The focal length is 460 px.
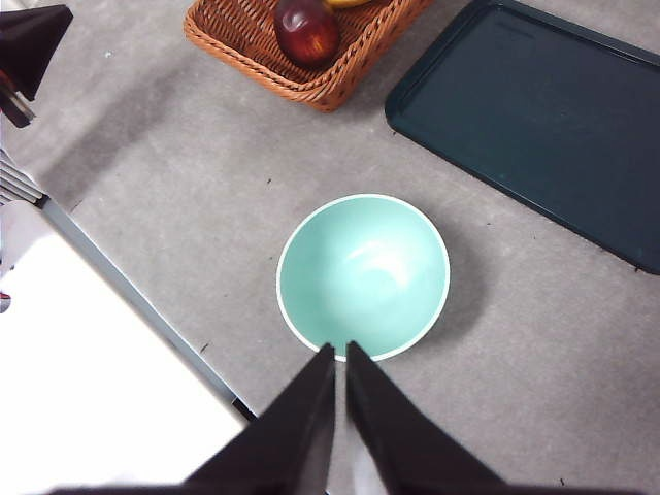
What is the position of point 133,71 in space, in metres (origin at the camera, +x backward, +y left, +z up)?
(-0.534, 0.234, 0.200)

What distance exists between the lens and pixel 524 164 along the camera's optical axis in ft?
1.208

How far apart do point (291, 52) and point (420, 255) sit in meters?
0.230

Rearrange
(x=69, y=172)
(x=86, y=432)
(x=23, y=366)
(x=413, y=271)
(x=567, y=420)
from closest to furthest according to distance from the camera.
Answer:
(x=567, y=420) → (x=413, y=271) → (x=86, y=432) → (x=23, y=366) → (x=69, y=172)

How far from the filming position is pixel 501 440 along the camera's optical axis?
0.305 metres

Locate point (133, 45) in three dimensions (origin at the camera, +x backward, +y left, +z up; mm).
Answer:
(-551, 241, 236)

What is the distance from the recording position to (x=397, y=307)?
0.348 metres

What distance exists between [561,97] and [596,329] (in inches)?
7.47

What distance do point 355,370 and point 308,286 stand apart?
24.9 centimetres

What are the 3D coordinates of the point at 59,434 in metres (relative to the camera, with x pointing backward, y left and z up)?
(-0.388, 0.232, -0.157)

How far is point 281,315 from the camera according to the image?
1.244ft

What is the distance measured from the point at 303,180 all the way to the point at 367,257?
9.9 centimetres

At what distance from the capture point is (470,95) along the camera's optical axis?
0.405m

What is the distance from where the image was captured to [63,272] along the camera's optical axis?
45.1 centimetres

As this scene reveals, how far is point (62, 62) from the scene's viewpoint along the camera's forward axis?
0.574 metres

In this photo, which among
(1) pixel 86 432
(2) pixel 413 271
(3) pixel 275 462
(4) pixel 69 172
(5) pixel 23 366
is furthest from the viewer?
(4) pixel 69 172

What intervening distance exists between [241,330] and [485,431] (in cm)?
19.8

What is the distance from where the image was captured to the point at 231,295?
39.6 cm

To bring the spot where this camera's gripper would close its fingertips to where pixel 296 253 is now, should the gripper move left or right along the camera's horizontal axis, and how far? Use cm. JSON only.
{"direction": "left", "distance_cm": 3.2}

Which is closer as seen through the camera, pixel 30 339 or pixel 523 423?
pixel 523 423

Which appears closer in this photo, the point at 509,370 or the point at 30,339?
the point at 509,370

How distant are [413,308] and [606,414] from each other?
5.40 inches

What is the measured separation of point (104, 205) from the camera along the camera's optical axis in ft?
1.539

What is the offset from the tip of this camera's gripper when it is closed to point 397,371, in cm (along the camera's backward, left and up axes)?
(-21.7, -4.2, -6.2)

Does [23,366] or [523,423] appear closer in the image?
[523,423]

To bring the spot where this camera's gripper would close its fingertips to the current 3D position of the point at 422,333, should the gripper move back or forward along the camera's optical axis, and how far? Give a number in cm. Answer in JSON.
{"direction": "forward", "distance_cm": 16.8}

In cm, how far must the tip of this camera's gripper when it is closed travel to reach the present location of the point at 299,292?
21.9
